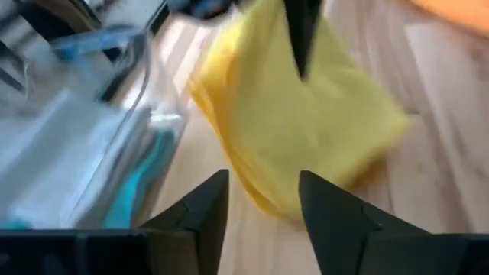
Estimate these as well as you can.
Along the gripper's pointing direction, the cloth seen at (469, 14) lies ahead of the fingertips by nineteen centimetres.
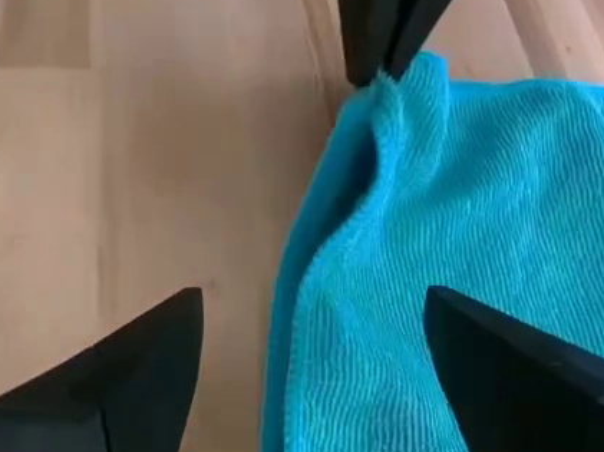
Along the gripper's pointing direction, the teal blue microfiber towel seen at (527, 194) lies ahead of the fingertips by seven centimetres.
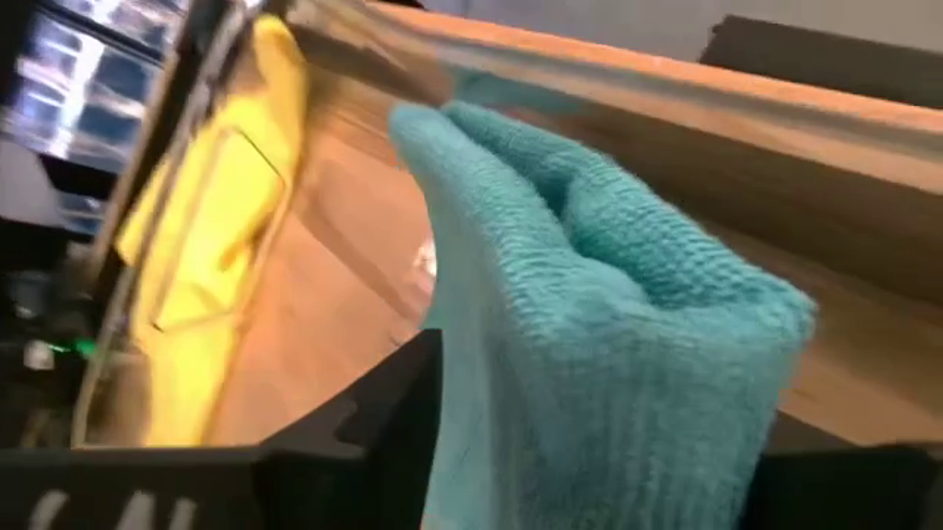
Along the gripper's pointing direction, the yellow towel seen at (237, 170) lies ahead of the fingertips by twenty-five centimetres.
